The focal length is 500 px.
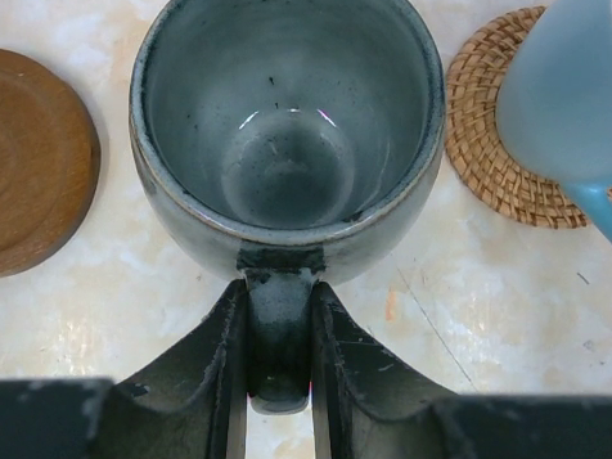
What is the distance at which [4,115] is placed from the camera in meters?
0.228

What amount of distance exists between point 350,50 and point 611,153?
0.092 m

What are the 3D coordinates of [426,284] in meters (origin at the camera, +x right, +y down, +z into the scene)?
(0.056, 0.026, 0.238)

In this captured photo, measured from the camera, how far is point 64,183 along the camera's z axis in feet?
0.740

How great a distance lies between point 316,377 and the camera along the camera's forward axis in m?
0.081

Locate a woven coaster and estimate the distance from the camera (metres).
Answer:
(490, 139), 0.239 metres

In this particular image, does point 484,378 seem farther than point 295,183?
Yes

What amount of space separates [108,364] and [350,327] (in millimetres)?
164

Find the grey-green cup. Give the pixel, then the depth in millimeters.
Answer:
(284, 103), 169 millimeters

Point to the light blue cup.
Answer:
(588,63)

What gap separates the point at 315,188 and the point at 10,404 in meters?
0.141

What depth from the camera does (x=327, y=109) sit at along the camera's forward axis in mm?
167

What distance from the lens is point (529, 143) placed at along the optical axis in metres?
0.209

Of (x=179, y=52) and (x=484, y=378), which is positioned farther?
(x=484, y=378)

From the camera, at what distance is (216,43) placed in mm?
143

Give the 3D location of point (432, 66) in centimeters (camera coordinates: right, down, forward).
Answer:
(3.1, -4.0, 12.6)

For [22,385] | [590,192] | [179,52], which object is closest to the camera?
[22,385]

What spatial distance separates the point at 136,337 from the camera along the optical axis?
0.756 feet

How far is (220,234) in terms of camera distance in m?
0.115
